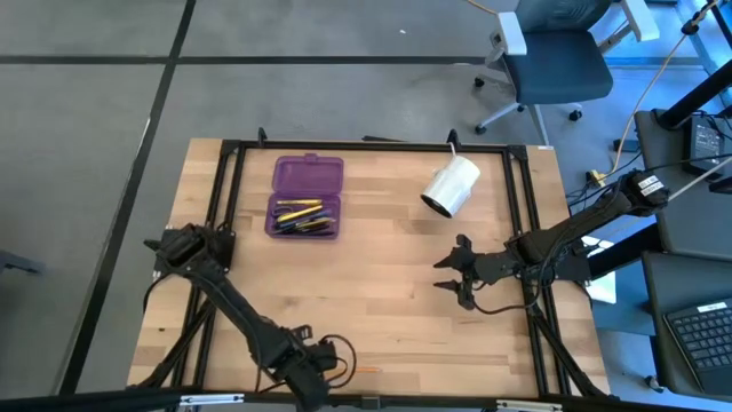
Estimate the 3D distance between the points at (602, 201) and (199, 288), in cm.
77.9
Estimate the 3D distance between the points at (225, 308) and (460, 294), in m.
0.502
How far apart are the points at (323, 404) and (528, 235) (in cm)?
56.4
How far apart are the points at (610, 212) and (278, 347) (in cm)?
68.6
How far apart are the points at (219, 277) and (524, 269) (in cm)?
61.1
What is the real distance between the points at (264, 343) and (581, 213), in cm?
67.0
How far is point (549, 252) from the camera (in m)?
0.765
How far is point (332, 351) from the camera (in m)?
0.786
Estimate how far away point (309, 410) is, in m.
0.745
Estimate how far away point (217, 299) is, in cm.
63.5
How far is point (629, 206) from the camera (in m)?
0.702
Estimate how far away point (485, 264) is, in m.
0.765
